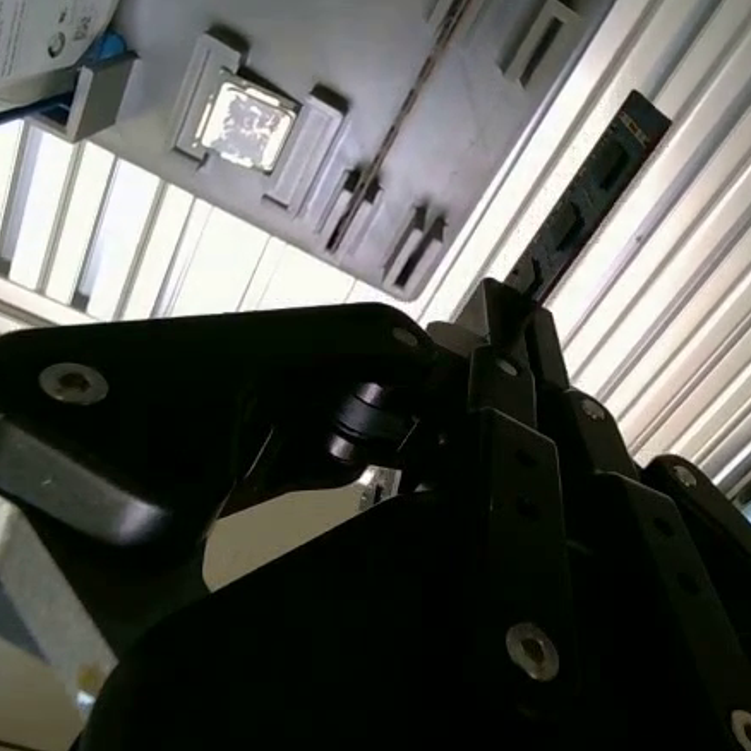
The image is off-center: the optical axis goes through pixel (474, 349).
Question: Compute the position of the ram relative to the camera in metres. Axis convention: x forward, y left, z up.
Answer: (0.145, -0.024, 0.033)

